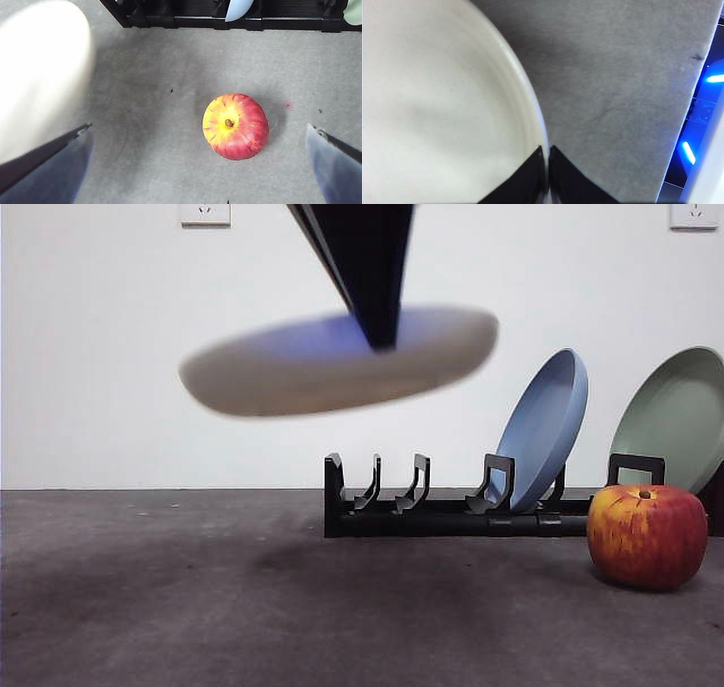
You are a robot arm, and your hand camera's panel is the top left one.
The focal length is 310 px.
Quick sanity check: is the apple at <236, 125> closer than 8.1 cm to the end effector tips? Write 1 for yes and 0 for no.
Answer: 0
